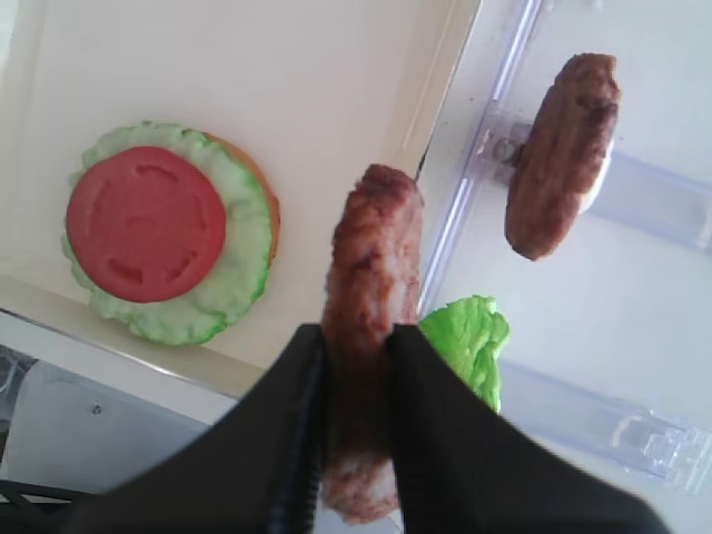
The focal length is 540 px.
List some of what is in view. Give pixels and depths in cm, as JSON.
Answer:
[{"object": "greyish-brown meat patty", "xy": [367, 322], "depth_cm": 10.6}]

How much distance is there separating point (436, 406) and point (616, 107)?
0.505ft

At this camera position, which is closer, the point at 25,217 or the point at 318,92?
the point at 318,92

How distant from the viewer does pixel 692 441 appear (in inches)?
11.94

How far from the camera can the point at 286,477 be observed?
6.4 cm

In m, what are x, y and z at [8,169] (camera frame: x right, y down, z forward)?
(-0.206, -0.047, 0.322)

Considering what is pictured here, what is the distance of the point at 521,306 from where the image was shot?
0.992 feet

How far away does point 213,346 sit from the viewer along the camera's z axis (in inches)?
12.78

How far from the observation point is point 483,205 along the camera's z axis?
29.6 cm

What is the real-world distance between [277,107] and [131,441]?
17.27 inches

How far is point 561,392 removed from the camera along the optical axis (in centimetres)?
30.7

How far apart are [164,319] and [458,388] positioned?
24.4 cm

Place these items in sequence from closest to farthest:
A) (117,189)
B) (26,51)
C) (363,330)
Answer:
(363,330)
(117,189)
(26,51)

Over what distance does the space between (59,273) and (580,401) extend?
12.31 inches

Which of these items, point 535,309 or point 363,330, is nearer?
point 363,330

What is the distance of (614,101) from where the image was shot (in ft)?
0.64

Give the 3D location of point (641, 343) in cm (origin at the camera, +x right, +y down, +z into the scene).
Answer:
(15.4, 5.1, 29.8)

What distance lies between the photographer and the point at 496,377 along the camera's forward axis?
0.738 feet
